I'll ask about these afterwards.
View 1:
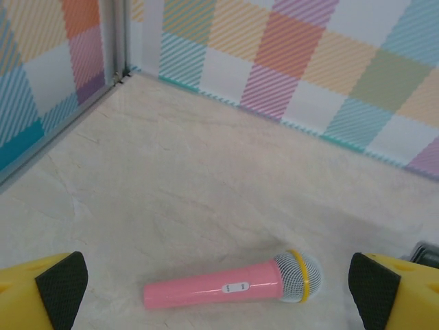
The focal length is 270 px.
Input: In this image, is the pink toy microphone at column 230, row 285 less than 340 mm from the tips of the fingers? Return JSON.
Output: {"value": true}
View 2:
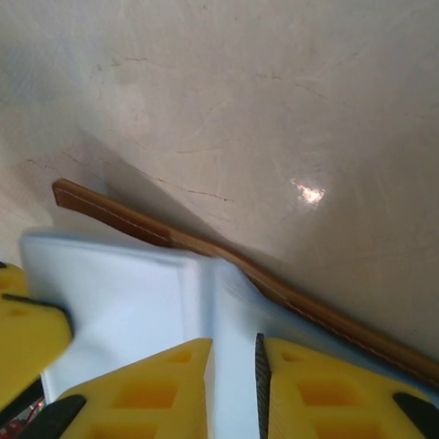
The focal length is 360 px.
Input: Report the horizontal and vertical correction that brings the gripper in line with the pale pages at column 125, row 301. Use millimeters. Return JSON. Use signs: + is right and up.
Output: {"right_mm": -34, "up_mm": 1}
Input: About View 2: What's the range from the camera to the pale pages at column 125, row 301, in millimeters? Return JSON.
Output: {"value_mm": 110}
